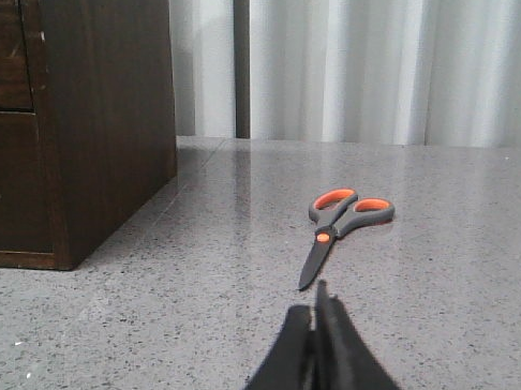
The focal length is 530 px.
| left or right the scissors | right |
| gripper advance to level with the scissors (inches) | 12.5 |
